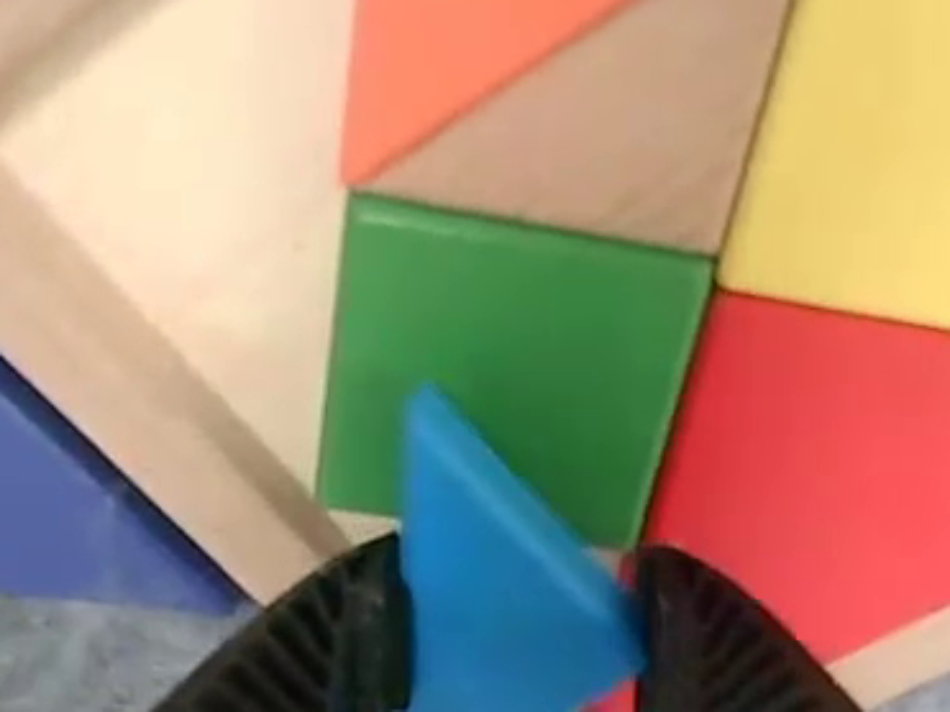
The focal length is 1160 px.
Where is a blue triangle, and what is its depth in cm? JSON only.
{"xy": [487, 654], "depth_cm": 11.0}
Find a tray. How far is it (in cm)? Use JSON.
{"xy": [42, 306], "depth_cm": 12.1}
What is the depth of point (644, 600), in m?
0.111
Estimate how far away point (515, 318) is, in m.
0.121
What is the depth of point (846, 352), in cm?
12.3
